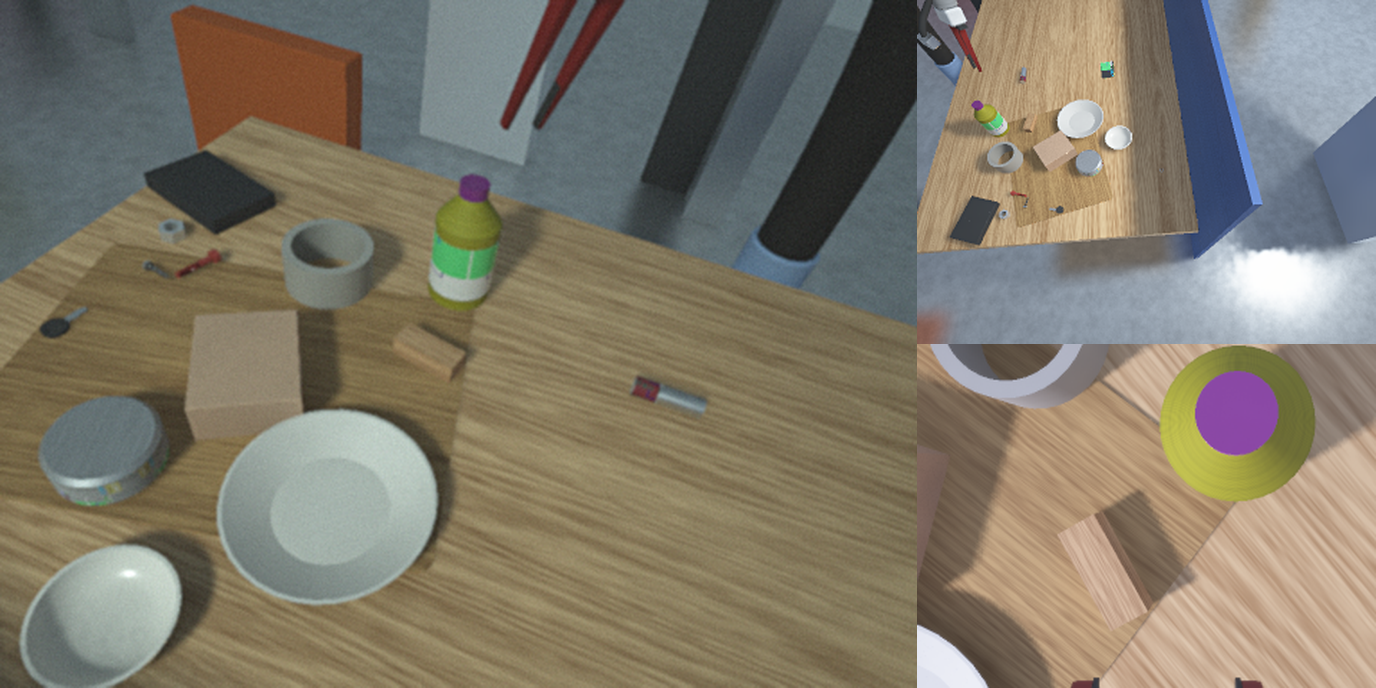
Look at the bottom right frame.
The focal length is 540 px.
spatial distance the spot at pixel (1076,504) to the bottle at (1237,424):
177 millimetres
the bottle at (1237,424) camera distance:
194 millimetres
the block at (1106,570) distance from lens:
328 millimetres
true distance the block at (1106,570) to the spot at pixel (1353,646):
160 millimetres
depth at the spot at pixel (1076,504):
351 millimetres
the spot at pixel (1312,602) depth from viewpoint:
332 millimetres
